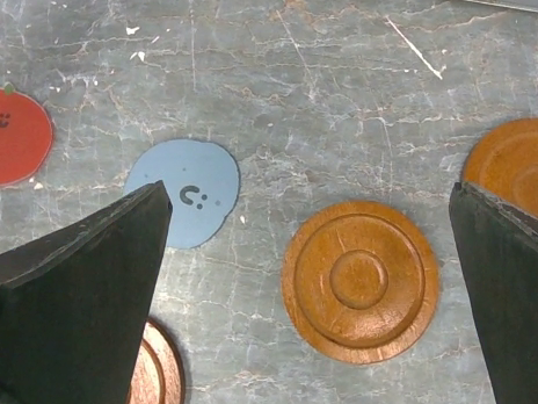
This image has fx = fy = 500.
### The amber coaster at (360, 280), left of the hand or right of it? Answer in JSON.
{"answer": "right"}

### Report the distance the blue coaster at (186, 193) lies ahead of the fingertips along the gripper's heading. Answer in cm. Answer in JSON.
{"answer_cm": 12.3}

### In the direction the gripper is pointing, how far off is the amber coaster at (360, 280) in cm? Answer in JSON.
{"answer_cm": 6.2}

